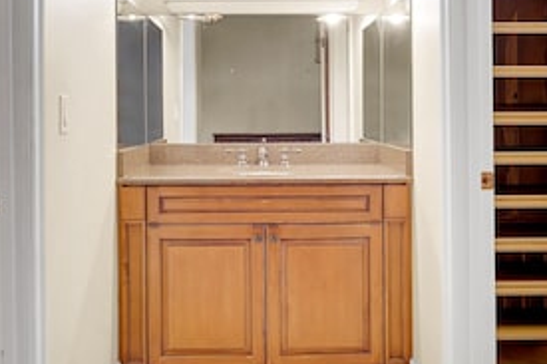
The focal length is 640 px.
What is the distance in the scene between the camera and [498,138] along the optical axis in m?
3.23

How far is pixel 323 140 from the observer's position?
3.32 meters

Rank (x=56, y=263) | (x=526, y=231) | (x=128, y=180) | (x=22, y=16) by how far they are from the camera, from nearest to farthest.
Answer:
(x=22, y=16) < (x=56, y=263) < (x=128, y=180) < (x=526, y=231)

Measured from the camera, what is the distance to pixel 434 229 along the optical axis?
7.89ft

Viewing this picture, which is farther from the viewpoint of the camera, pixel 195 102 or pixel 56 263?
pixel 195 102

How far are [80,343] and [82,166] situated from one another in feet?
1.93

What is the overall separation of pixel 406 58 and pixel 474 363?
1225 millimetres

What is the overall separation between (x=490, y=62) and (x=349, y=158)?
127 centimetres

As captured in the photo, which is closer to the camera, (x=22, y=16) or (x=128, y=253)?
(x=22, y=16)

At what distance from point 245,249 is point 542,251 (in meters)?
1.42

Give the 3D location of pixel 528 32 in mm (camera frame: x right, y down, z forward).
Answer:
(1241, -733, 3064)

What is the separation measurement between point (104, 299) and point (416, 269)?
1267mm

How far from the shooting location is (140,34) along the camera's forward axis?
297 centimetres

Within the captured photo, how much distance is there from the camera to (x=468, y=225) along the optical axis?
86.0 inches

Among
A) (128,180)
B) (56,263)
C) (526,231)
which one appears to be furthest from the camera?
(526,231)

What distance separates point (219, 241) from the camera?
2747mm

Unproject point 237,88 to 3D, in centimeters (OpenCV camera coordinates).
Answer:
(-19, -49, 329)

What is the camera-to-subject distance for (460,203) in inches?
85.5

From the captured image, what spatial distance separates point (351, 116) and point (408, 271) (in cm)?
90

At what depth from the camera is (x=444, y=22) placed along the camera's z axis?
2.12 m

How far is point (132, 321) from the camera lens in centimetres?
275

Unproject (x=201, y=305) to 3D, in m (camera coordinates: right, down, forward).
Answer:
(-0.30, 0.51, 2.77)

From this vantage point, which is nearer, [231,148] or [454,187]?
[454,187]
